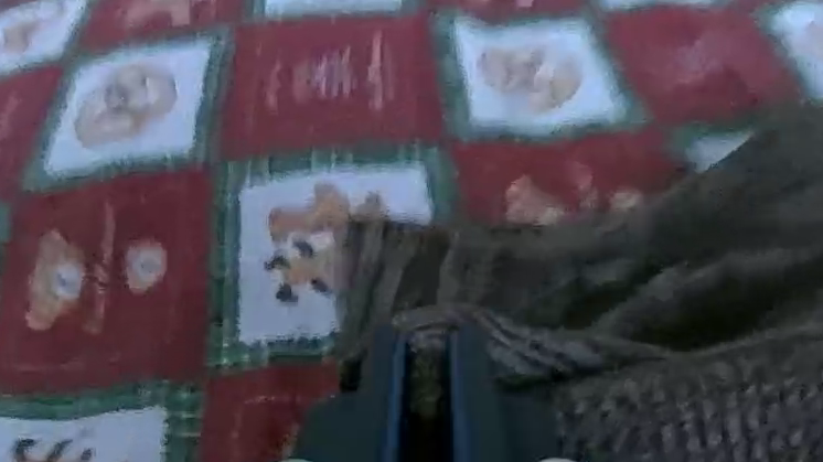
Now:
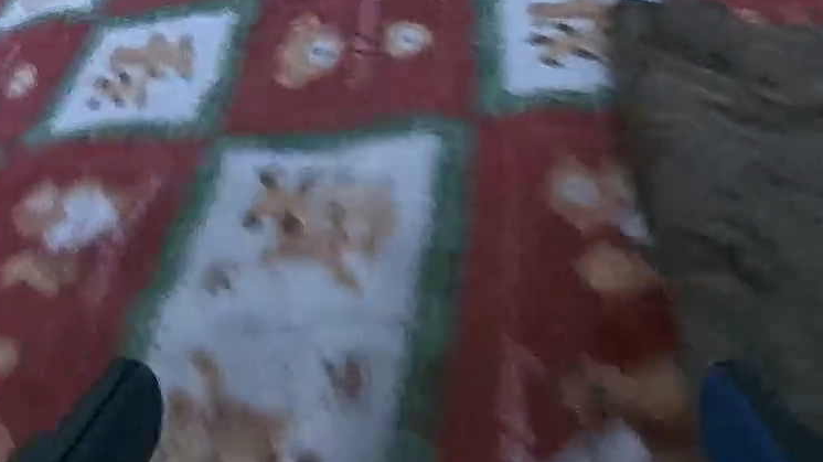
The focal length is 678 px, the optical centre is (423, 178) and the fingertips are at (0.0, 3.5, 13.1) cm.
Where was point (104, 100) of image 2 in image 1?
out of view
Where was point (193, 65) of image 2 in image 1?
out of view
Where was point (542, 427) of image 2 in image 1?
out of view
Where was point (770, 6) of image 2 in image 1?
[549, 165]
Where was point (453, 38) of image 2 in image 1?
[189, 266]
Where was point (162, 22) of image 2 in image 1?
out of view
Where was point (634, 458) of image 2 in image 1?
out of view
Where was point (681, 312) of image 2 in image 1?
out of view
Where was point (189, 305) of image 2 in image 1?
out of view
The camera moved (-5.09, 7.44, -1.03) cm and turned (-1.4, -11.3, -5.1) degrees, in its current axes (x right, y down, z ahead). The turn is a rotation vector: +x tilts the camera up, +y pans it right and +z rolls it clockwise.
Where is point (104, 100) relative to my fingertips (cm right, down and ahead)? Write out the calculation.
In image 1: out of view, so can't triangulate
Estimated depth ~ 26.0 cm
Right of the camera ~ -13.4 cm
Down from the camera ~ -3.2 cm
Offset = (right, down, depth) - fingertips = (-13.4, -3.2, 26.0) - (0.0, 3.5, 13.1) = (-13.4, -6.7, 12.9) cm
Would the fingertips close on that exact spot? no
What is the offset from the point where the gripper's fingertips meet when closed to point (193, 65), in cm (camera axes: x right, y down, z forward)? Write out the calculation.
In image 1: out of view, so can't triangulate
Estimated depth ~ 26.8 cm
Right of the camera ~ -9.6 cm
Down from the camera ~ -4.7 cm
Offset = (right, down, depth) - fingertips = (-9.6, -4.7, 26.8) - (0.0, 3.5, 13.1) = (-9.6, -8.2, 13.7) cm
Would the fingertips close on that exact spot? no
